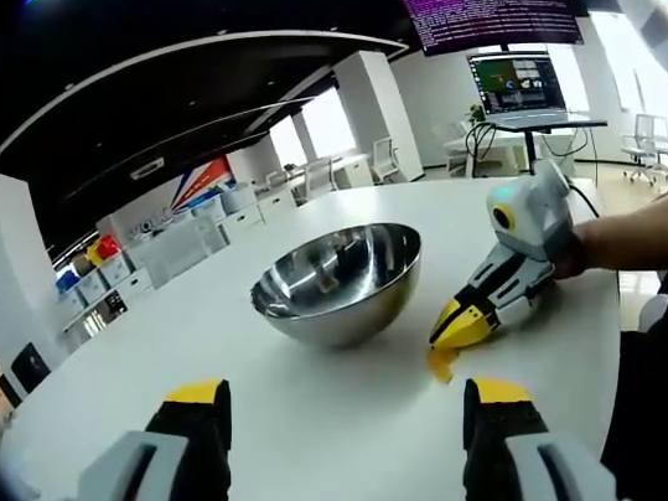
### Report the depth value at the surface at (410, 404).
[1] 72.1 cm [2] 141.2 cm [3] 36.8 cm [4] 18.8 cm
4

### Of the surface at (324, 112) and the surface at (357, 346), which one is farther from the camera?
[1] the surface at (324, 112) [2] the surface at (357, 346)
1

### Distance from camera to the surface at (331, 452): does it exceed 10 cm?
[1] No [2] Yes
2

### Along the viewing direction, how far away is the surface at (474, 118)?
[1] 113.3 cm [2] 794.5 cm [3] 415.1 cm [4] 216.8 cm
4

